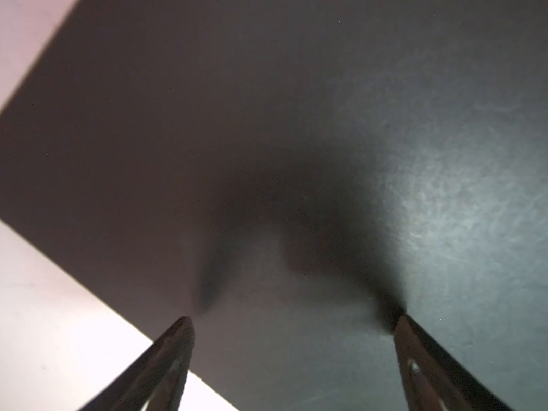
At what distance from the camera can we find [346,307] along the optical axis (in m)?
0.095

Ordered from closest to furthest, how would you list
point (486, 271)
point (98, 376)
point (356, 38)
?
point (356, 38)
point (486, 271)
point (98, 376)

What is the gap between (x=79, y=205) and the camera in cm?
9.2

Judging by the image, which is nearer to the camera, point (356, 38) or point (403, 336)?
point (356, 38)

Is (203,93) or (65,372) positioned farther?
(65,372)

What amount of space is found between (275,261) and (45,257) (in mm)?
98

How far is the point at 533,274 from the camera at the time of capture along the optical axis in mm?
77

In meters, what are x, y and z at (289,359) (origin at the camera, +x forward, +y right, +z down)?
(0.112, 0.008, 0.070)

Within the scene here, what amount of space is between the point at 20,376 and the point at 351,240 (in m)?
0.201

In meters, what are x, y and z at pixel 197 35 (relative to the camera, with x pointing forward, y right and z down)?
(0.064, -0.021, -0.044)

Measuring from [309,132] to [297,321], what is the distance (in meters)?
0.076

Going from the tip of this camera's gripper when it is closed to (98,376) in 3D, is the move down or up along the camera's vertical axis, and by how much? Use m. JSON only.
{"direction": "down", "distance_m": 0.038}

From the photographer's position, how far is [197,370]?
12.4cm

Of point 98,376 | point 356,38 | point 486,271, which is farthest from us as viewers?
point 98,376

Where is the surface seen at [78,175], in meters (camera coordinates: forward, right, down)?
(0.086, -0.069, -0.010)

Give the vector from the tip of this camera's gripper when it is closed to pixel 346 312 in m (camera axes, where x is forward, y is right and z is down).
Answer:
(0.001, 0.025, -0.007)

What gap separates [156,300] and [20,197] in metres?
0.062

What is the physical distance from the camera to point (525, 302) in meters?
0.082

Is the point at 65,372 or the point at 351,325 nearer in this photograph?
the point at 351,325

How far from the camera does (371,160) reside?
7.0 centimetres

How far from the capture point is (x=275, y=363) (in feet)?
0.375

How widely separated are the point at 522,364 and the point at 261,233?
0.127 metres

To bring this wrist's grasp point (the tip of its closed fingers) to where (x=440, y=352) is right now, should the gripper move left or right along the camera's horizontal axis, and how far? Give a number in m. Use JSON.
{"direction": "right", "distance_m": 0.047}

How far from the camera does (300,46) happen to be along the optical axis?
0.062m

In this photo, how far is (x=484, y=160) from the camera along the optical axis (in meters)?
0.065

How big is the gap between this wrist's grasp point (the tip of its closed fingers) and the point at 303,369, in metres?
0.034

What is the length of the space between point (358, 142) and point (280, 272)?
0.177 ft
